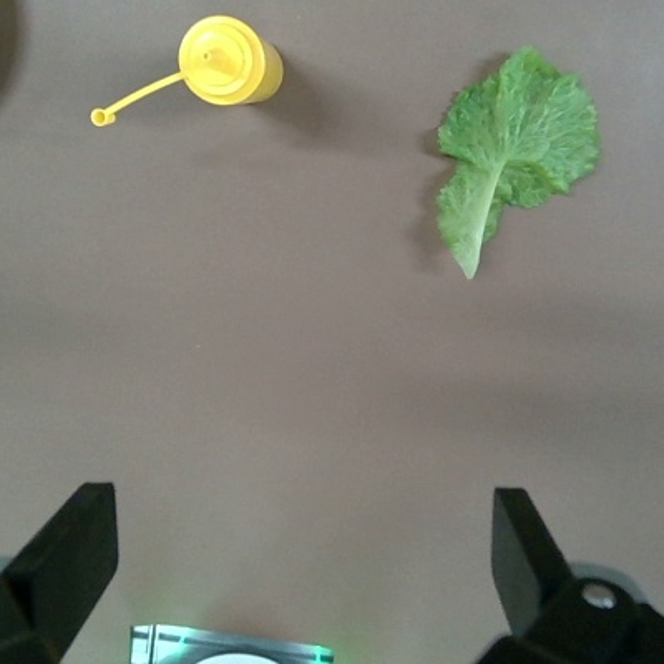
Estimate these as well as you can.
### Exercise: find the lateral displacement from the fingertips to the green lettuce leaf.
right 13.7 cm

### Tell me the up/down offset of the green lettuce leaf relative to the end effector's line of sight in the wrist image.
up 11.1 cm

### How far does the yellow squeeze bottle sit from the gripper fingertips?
~25.5 cm

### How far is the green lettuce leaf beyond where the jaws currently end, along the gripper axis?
~33.6 cm

